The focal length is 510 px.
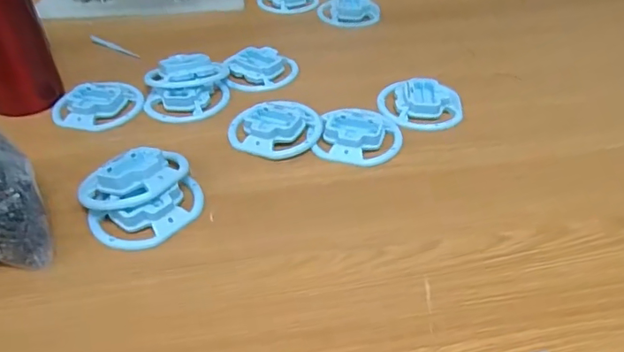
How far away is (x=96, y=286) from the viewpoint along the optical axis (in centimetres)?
42.0

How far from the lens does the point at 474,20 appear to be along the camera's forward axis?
32.75 inches

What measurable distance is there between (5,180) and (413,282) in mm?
351

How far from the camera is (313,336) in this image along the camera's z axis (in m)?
0.383

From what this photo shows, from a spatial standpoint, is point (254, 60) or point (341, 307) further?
point (254, 60)

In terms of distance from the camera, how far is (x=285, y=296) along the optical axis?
413 millimetres

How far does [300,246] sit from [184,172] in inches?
5.83

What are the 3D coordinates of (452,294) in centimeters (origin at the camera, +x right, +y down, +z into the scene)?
(11.5, 9.6, 41.6)

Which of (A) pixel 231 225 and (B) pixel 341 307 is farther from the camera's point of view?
(A) pixel 231 225

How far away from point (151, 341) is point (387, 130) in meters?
0.336

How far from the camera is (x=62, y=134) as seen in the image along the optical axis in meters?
0.584

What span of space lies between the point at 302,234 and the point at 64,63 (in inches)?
17.67

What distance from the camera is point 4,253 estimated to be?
1.390 ft

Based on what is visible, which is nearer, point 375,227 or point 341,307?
point 341,307

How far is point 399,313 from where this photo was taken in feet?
1.319

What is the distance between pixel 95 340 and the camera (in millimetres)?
381

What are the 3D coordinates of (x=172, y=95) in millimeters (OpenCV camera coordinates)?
(-170, -98, 621)

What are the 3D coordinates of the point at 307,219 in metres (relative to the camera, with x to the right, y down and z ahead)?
(-0.005, 0.041, 0.480)

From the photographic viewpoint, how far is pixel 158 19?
818 mm

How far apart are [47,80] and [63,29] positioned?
0.192 meters

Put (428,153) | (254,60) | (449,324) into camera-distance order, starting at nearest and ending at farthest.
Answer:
1. (449,324)
2. (428,153)
3. (254,60)

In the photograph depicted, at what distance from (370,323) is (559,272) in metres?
0.175

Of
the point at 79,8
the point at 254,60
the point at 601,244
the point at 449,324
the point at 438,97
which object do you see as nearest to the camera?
the point at 449,324
